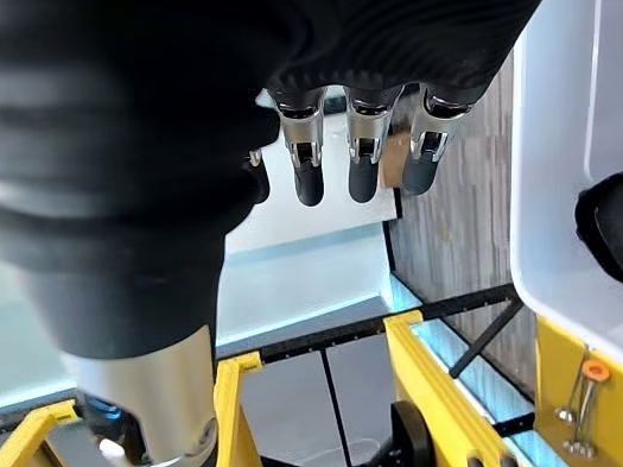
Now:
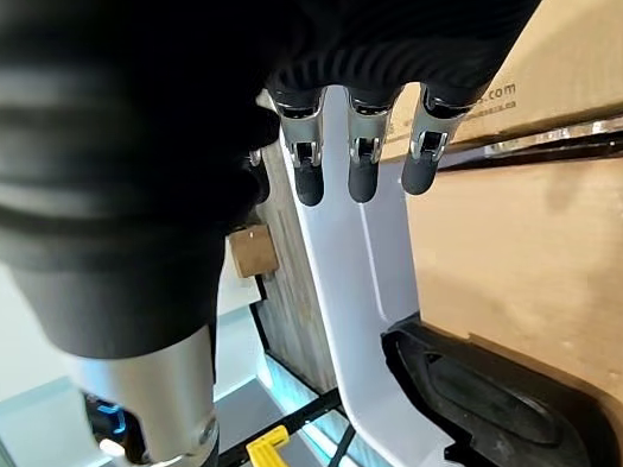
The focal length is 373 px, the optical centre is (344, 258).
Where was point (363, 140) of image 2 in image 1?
on the gripper
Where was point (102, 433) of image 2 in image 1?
on the gripper
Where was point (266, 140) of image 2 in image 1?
on the gripper
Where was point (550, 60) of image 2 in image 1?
out of view
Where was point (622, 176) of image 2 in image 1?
out of view
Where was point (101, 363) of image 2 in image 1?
on the gripper
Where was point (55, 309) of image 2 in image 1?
on the gripper
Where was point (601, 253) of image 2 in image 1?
out of view
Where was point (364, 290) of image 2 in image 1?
[569, 138]
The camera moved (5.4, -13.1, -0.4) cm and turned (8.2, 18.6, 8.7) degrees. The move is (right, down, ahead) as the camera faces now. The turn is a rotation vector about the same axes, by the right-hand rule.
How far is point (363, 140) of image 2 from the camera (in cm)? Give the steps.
Same point in image 1: it moves with the camera, so can't triangulate
Depth ≈ 14.1 cm
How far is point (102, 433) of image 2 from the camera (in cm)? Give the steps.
Same point in image 1: it moves with the camera, so can't triangulate
Depth ≈ 8.0 cm
